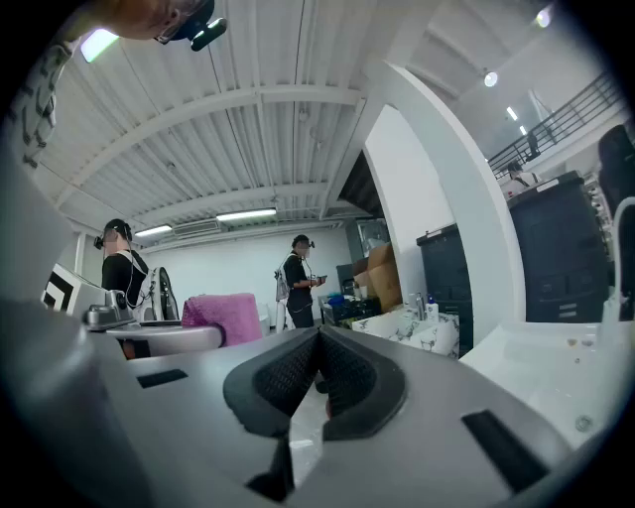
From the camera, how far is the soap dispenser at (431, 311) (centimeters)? 69.1 cm
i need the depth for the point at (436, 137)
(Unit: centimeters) 55.1 cm
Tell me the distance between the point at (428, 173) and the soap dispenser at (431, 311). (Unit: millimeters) 1972 mm
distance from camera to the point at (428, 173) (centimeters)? 167.3 cm
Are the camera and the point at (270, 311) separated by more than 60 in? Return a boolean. true
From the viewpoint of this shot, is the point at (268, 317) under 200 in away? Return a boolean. true
